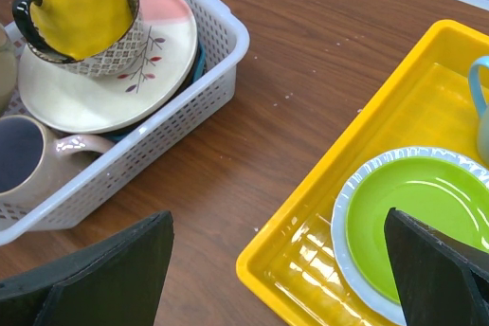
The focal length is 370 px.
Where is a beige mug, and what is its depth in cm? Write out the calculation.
Position in the image: (20, 162)
Opposite edges: (24, 205), (46, 127)
Apparent size = sqrt((46 - 24)^2 + (205 - 127)^2) = 81 px
Physical size: about 8.0 cm
Distance = focal length * physical size / apparent size = 370 * 8.0 / 81 = 36.5 cm
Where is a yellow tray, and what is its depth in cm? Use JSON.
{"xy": [422, 106], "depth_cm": 45.2}
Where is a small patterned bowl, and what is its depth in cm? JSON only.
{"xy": [118, 56], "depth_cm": 35.8}
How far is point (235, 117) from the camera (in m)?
0.488
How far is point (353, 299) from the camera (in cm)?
37.8
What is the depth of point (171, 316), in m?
0.401
